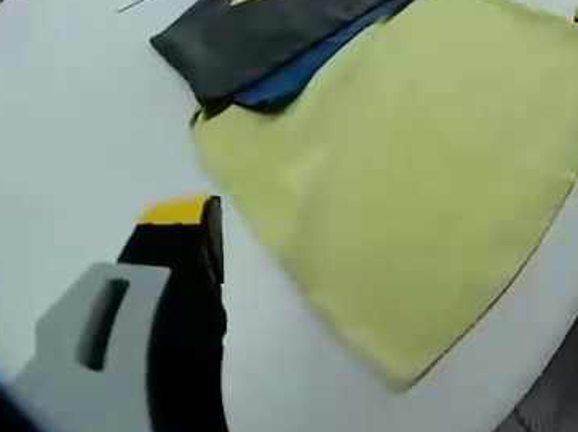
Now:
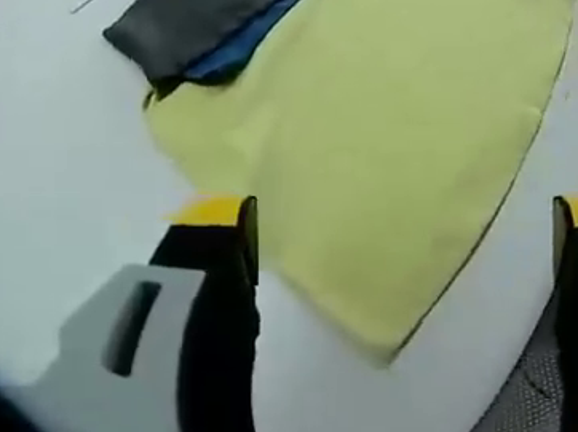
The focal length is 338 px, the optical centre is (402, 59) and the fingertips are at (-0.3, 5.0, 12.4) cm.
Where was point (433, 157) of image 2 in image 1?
[470, 209]
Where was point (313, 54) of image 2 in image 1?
[364, 96]
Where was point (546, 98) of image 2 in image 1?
out of view
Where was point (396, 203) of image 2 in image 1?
[431, 250]
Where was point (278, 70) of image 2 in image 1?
[328, 107]
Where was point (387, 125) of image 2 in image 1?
[429, 174]
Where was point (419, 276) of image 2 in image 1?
[444, 318]
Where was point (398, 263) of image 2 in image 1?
[426, 305]
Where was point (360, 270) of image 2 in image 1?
[390, 308]
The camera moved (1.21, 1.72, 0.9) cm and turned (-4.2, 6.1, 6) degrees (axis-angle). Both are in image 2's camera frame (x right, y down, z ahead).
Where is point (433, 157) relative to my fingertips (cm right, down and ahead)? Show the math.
Match in image 1: (470, 209)
Lens distortion: too large to triangulate
Estimated depth ≈ 19.2 cm
Right of the camera = (x - centre x) × depth / focal length = (433 - 402) × 19.2 / 338 = 1.8 cm
Down from the camera = (y - centre y) × depth / focal length = (157 - 59) × 19.2 / 338 = 5.6 cm
From the fingertips = (right, down, depth) - fingertips = (1.8, 5.6, 19.2) - (-0.3, 5.0, 12.4) = (2.1, 0.6, 6.8) cm
Between the fingers? no
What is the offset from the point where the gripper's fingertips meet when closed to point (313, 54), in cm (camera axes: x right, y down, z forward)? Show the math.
Match in image 1: (364, 96)
Lens distortion: small
Without the rotation = (364, 96) rotated by (4.2, -6.1, -6) degrees = (330, 77)
Shift in y = 77 - 54 = 23 px
Pixels from centre = 77 - 59 = 18 px
Depth = (focal length × move down - pixels from centre × move ahead) / shift = (338 × 1.72 - 18 × 0.9) / 23 = (581.36 - 16.2) / 23 = 565.16 / 23 = 24.6 cm
Right of the camera = (x - centre x) × depth / focal length = (313 - 402) × 24.6 / 338 = -6.5 cm
Down from the camera = (y - centre y) × depth / focal length = (54 - 59) × 24.6 / 338 = -0.4 cm
From the fingertips = (right, down, depth) - fingertips = (-6.5, -0.4, 24.6) - (-0.3, 5.0, 12.4) = (-6.2, -5.4, 12.2) cm
Between the fingers? no
